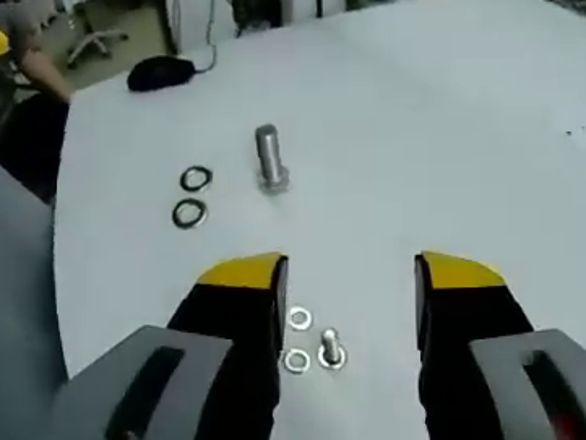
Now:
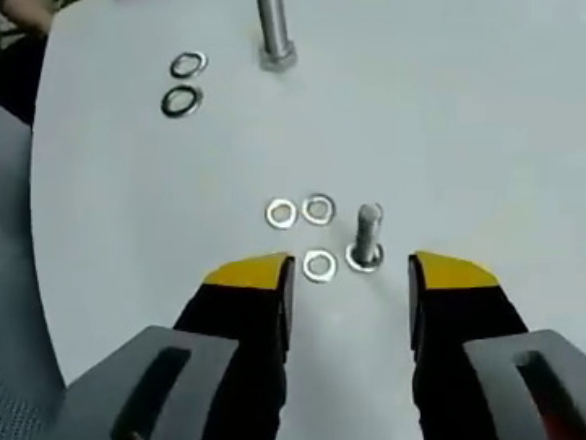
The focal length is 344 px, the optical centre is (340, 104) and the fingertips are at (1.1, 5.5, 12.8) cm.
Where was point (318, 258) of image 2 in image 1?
[296, 355]
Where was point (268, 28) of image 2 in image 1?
[265, 160]
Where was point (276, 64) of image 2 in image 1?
[271, 188]
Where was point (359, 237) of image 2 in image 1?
[326, 347]
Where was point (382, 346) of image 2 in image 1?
[363, 415]
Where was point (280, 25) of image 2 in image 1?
[275, 161]
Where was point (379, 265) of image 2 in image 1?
[344, 364]
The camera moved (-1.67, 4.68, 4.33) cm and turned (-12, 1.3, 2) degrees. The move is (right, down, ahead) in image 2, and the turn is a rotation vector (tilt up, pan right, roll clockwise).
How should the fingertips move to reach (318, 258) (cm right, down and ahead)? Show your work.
Same point in image 1: (296, 355)
Lens distortion: too large to triangulate
Estimated depth ≈ 16.9 cm
Right of the camera ≈ -1.2 cm
Down from the camera ≈ 8.2 cm
From the fingertips = (right, down, depth) - fingertips = (-1.2, 8.2, 16.9) - (1.1, 5.5, 12.8) = (-2.3, 2.7, 4.1) cm
Between the fingers? no
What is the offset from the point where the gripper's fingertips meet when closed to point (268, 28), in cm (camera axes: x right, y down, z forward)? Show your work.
Same point in image 1: (265, 160)
Lens distortion: too large to triangulate
Estimated depth ≈ 24.7 cm
Right of the camera ≈ -5.4 cm
Down from the camera ≈ -5.6 cm
From the fingertips = (right, down, depth) - fingertips = (-5.4, -5.6, 24.7) - (1.1, 5.5, 12.8) = (-6.5, -11.1, 11.9) cm
Between the fingers? no
